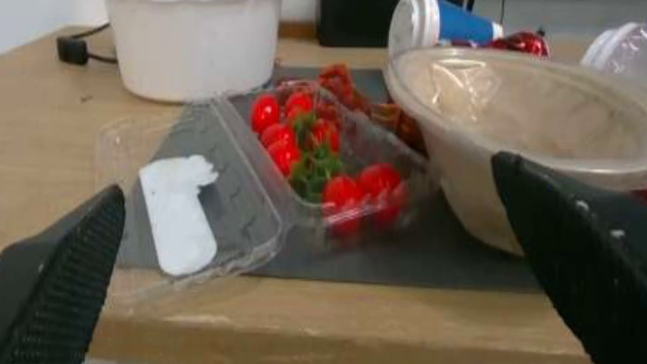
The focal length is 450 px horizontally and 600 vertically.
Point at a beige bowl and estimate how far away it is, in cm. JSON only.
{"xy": [533, 128], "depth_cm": 32.3}
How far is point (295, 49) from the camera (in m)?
0.72
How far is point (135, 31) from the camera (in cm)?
47.1
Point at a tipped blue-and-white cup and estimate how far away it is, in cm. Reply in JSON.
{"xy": [437, 21], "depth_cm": 51.4}
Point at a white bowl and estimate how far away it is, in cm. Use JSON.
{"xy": [193, 32], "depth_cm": 45.9}
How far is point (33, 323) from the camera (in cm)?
7.6
